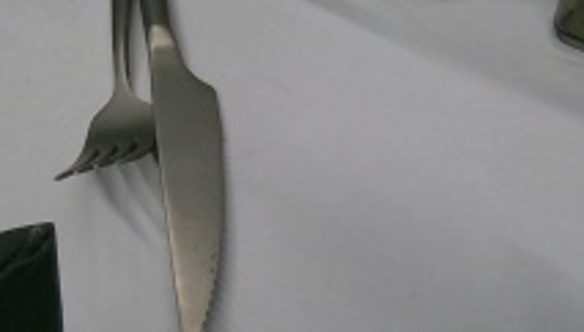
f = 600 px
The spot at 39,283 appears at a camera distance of 2.8 in.
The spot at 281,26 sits 8.7 in from the camera.
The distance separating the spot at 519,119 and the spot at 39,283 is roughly 5.8 in.
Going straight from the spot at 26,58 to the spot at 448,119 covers 6.1 in.
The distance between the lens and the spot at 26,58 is 8.9 in.
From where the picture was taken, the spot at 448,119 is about 7.1 in away.
